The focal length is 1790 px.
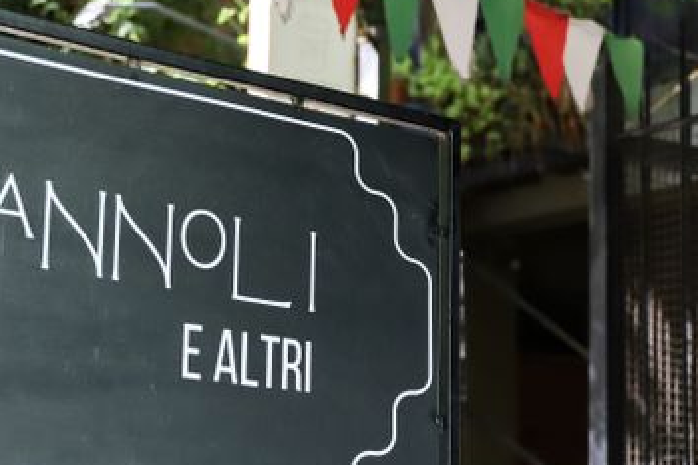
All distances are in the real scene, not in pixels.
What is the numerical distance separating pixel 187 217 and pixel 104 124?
0.82 ft

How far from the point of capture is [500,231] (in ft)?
33.8

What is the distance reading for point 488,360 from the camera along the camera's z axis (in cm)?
1092

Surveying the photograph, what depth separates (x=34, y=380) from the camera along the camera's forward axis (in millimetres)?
3303

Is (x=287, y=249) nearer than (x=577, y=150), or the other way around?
(x=287, y=249)

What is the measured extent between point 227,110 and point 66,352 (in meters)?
0.66

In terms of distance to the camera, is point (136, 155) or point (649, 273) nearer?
point (136, 155)

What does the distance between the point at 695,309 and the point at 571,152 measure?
9.82 ft

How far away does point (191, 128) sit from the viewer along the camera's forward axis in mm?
3633

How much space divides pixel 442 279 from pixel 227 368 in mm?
635

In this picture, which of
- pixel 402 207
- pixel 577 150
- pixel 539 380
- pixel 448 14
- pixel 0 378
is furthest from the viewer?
pixel 539 380

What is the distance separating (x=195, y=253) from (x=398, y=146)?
2.10ft

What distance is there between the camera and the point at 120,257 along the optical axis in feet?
11.3

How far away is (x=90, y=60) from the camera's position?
11.6 feet

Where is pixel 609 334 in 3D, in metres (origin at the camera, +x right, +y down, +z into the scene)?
(0.88, 0.35, 6.12)

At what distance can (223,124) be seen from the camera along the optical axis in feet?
12.1

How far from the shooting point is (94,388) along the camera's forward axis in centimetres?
338

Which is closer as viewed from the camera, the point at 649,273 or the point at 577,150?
the point at 649,273

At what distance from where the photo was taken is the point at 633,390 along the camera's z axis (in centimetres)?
608

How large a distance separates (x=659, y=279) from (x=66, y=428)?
3273 mm

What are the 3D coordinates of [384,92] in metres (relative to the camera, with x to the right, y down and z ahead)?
(0.14, -0.53, 6.81)

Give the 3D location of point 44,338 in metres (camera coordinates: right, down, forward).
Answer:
(-0.57, 0.20, 3.32)

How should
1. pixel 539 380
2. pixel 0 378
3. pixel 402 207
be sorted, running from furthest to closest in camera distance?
pixel 539 380 > pixel 402 207 > pixel 0 378
